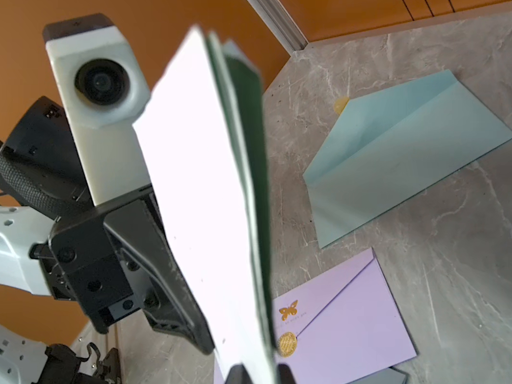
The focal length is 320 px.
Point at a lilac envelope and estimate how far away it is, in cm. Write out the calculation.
Position in the image: (344, 323)
Opposite edges: (313, 279), (355, 379)
Span in the image = √((355 - 313)² + (379 - 279)²) = 108 px
True span ≈ 10.6 cm
Depth = focal length · true span / span in the image = 320 · 10.6 / 108 = 31.4 cm
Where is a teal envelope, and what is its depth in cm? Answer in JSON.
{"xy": [409, 133], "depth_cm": 39.8}
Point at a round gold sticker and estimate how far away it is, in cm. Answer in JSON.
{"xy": [286, 341], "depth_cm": 34.5}
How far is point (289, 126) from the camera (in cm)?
62.5
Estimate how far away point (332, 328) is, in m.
0.32
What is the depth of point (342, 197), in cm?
41.7
